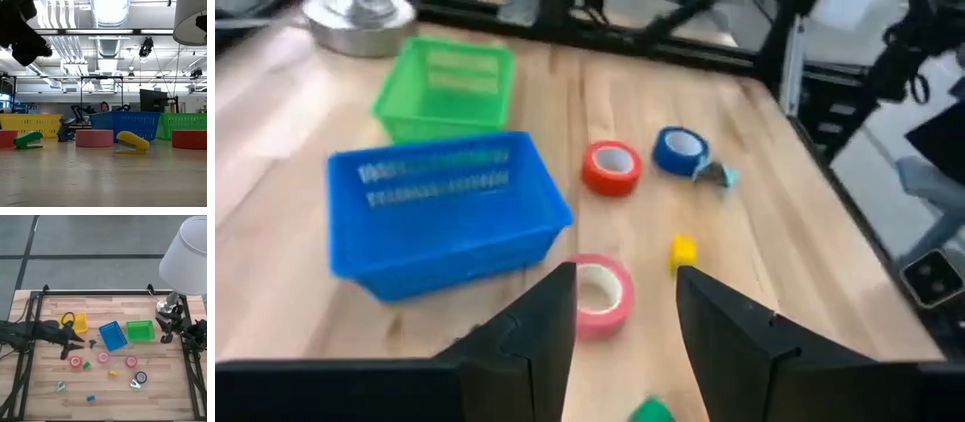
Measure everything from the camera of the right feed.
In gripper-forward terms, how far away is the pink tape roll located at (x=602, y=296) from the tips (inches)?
6.6 inches
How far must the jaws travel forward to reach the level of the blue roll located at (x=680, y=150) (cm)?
32.7 centimeters
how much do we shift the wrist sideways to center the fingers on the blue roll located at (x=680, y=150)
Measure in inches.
3.4 inches right
